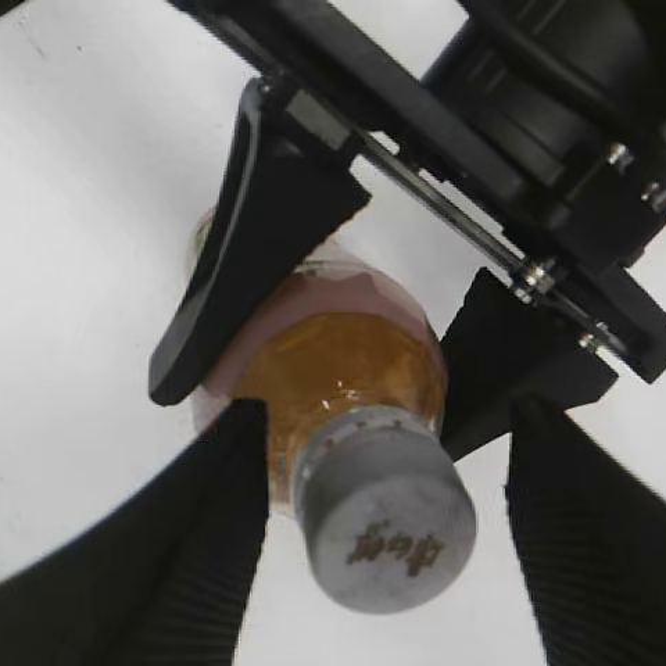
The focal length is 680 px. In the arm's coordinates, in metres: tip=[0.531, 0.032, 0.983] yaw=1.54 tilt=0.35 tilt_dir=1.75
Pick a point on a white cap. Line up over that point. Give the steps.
White cap: at (386, 533)
Where the gripper would land: (393, 450)
Offset right in the picture ≈ -0.005 m
Offset up in the picture ≈ -0.009 m
Picture right, in the arm's axes = (cos(yaw), sin(yaw)) = (cos(1.54), sin(1.54)) = (0.031, 1.000)
Picture up, in the arm's axes = (-sin(yaw), cos(yaw)) = (-1.000, 0.031)
Move = offset right × picture right + offset up × picture up = -0.005 × (0.031, 1.000) + (-0.009) × (-1.000, 0.031) = (0.009, -0.005) m
Goal = tip + move = (0.531, 0.032) + (0.009, -0.005) = (0.540, 0.027) m
Distance to move = √(0.009² + (-0.005)²) = 0.010 m
Lined up already (within 0.02 m)? 0.010 < 0.02, so yes
